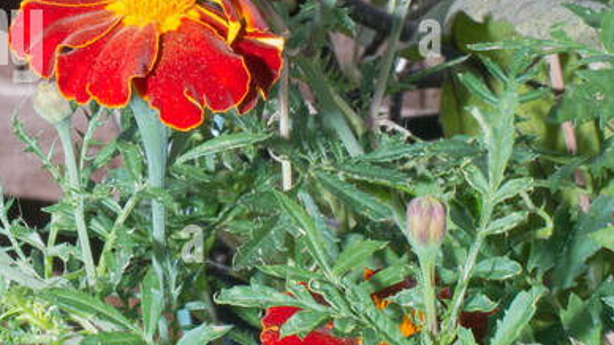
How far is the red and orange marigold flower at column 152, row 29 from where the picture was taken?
about 0.453m

